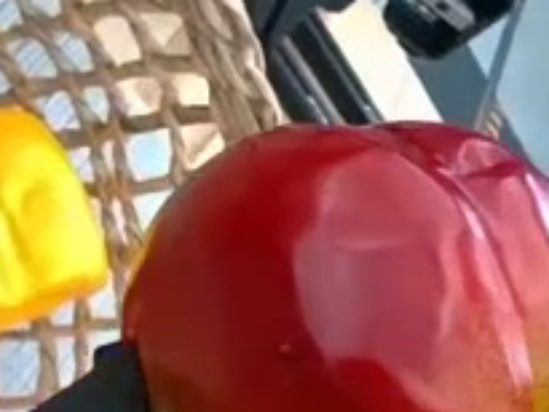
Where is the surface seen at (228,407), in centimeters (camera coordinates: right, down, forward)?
(-0.5, 2.1, 8.9)

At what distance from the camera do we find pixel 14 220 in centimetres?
30.3

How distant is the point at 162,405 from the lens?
96 millimetres

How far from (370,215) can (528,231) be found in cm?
1.9

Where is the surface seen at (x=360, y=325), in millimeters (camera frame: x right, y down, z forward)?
(9, 12, 85)

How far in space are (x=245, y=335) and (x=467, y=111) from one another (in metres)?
2.870

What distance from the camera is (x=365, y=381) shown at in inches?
3.31

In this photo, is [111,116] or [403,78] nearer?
[111,116]

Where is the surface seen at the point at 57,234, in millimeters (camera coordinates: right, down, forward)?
(-76, 10, 309)

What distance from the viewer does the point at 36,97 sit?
333 millimetres

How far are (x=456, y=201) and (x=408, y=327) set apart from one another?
0.016 m

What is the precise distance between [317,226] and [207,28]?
0.697ft

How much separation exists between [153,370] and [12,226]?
0.720 ft

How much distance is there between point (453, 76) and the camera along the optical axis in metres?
2.807

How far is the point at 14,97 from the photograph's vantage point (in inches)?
13.17

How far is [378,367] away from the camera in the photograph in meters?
0.084

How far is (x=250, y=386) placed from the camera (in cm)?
8.8

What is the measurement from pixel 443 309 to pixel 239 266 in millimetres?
22

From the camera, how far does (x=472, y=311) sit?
87 millimetres
